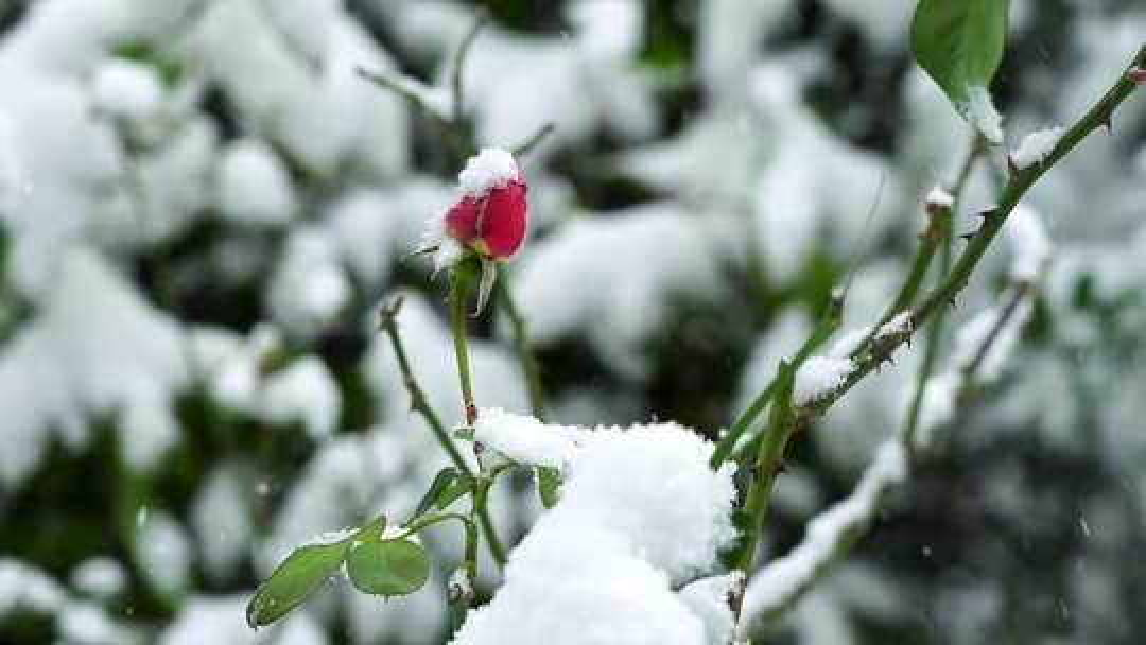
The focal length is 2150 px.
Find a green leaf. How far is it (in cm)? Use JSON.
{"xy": [293, 582], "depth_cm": 51.7}
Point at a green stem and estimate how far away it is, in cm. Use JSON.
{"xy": [919, 317], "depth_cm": 57.5}
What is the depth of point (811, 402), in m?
0.528
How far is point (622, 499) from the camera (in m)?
0.482
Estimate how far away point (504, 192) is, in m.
0.578
